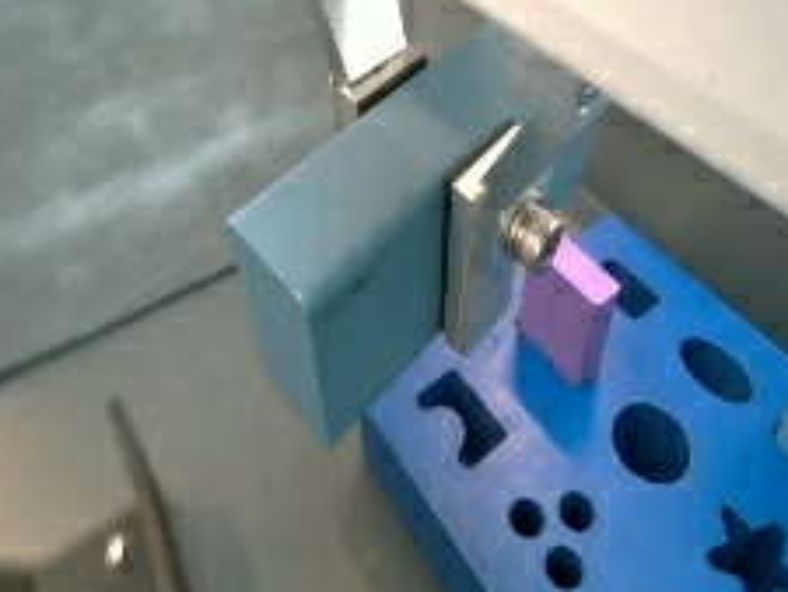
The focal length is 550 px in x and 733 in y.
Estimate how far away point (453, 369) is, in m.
0.34
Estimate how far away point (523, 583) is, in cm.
26.5
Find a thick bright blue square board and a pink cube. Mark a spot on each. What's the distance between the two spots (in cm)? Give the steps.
Thick bright blue square board: at (653, 513), depth: about 28.3 cm
Pink cube: at (569, 310), depth: about 30.8 cm
Offset across the image: about 8.9 cm
Depth offset = 30.8 - 28.3 = 2.5 cm
Distance = sqrt(offset across the image^2 + depth offset^2) = sqrt(8.9^2 + 2.5^2) = 9.2 cm
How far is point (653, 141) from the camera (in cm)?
45.2
